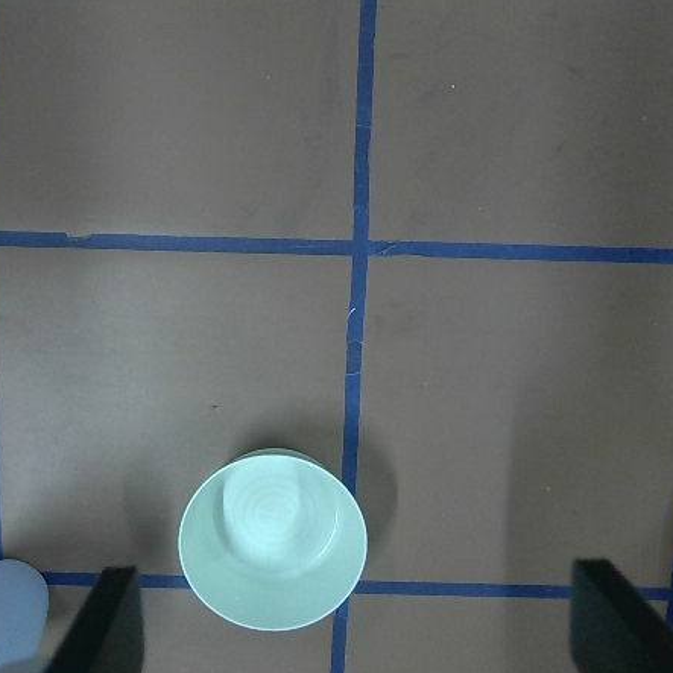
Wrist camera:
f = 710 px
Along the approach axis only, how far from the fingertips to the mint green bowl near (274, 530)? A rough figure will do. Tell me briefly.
About 317 millimetres, forward only.

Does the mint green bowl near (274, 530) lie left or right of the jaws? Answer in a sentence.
That's left.

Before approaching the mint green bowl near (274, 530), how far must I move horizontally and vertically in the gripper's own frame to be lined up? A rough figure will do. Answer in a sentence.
It's 30 millimetres left and 120 millimetres down.

